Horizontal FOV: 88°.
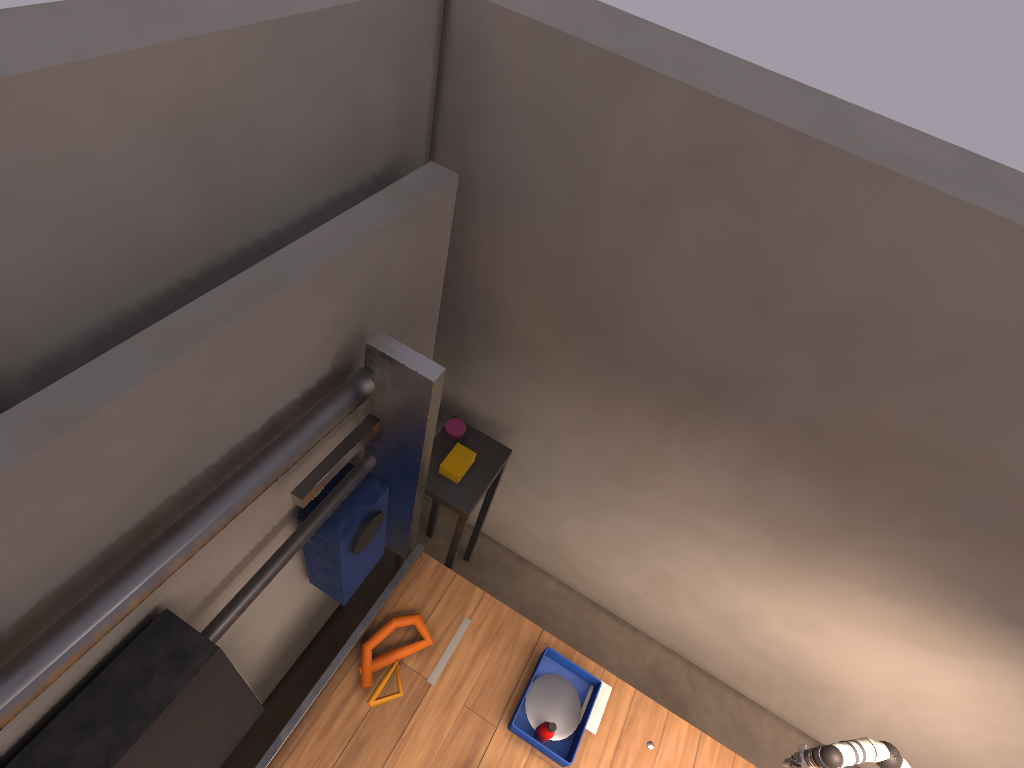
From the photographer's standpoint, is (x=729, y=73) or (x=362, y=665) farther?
(x=362, y=665)

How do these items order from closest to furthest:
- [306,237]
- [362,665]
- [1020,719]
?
[306,237] → [362,665] → [1020,719]

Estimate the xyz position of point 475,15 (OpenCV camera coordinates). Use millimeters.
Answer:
(-97, -982, 1425)

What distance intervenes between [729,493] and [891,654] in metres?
0.99

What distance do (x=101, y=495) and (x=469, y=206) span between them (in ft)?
4.31

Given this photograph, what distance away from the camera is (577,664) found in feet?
6.96

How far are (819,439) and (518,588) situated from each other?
1919 mm

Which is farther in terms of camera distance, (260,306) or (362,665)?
(362,665)

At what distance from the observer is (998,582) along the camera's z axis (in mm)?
1730

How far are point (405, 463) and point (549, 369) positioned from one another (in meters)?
0.70

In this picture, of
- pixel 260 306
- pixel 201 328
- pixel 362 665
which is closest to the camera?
pixel 201 328

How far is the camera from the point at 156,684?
3.865ft

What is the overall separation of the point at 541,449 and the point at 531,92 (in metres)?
1.48

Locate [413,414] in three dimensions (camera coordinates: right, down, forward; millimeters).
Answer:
(-279, 86, 1516)

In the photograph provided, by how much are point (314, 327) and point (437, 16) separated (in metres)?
0.91

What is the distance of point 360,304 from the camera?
1440 millimetres

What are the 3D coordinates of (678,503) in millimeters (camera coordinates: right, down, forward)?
(695, 499, 2232)

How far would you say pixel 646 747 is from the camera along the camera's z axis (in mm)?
1985

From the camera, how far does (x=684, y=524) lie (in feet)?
7.53

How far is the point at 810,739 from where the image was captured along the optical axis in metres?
2.87

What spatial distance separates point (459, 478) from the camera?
2.08 meters

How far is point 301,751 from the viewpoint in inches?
69.54
